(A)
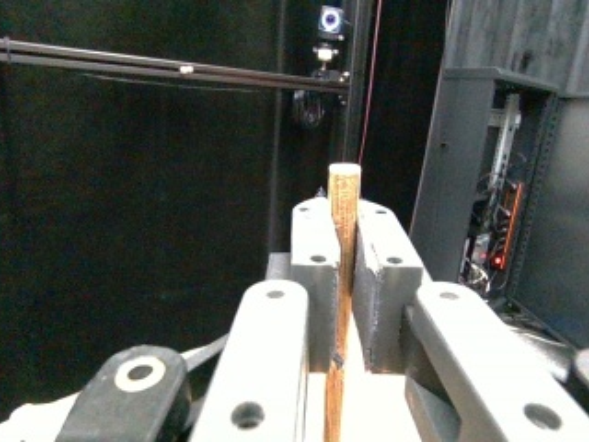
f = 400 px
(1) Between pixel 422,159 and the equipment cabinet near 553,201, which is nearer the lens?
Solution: pixel 422,159
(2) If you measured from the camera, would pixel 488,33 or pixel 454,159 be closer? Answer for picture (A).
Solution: pixel 454,159
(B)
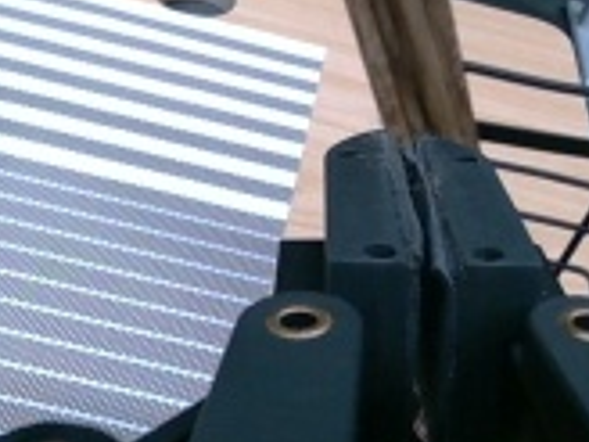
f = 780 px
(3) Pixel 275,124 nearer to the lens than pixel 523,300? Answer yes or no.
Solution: no
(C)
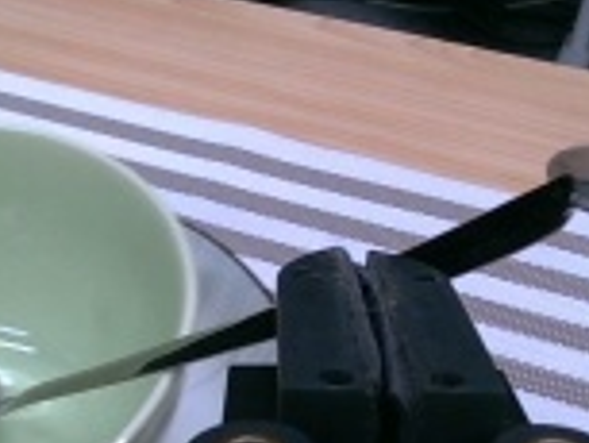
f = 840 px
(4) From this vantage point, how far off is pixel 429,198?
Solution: 0.31 m
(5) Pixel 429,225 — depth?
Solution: 0.29 m
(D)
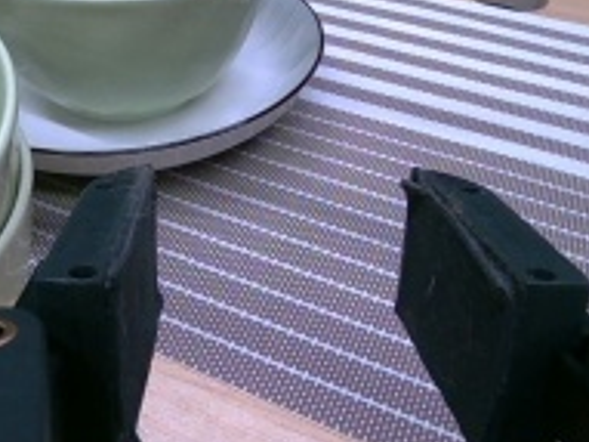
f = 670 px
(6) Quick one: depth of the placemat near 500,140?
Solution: 0.30 m
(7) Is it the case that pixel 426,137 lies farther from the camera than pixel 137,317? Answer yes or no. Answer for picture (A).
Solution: yes
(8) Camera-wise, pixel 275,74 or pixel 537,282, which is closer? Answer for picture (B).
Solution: pixel 537,282
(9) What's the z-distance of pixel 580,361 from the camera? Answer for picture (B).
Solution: 0.07 m
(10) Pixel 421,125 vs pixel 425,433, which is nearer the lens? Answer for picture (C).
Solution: pixel 425,433
